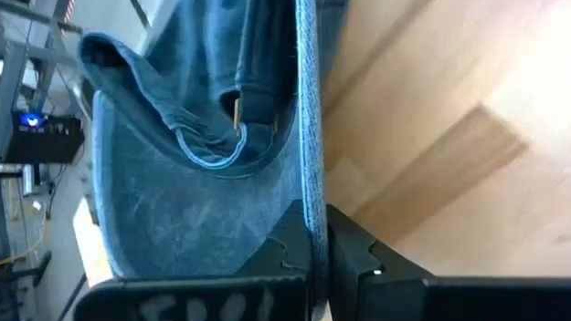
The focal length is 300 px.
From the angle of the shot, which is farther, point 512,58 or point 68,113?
point 68,113

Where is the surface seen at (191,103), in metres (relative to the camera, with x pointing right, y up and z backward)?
(-0.051, 0.031, -0.162)

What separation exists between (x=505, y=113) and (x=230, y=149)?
11.7 cm

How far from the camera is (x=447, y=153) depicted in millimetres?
106

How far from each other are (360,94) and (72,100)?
3.701 m

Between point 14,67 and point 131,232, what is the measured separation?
10.766 ft

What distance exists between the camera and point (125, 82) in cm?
16.0

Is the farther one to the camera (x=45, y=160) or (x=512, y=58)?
(x=45, y=160)

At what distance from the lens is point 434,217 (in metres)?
0.108

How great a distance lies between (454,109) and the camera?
0.105 metres

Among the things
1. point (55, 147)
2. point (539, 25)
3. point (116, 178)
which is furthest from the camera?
point (55, 147)

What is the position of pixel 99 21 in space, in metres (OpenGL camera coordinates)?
(-1.673, 1.251, -2.675)

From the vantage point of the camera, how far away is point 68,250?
3.008 meters

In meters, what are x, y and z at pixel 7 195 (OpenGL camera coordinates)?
(-3.713, -0.472, -3.978)

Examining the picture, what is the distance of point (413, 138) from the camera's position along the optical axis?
11.4 cm

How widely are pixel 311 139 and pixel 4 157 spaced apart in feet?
12.145

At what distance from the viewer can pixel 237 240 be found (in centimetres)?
14.2

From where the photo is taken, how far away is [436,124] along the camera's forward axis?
0.357 feet

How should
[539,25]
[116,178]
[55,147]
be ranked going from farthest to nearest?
[55,147], [116,178], [539,25]

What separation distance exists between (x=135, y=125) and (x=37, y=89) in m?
3.579

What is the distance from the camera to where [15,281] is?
3.556 meters

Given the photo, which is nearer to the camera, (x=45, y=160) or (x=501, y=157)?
(x=501, y=157)
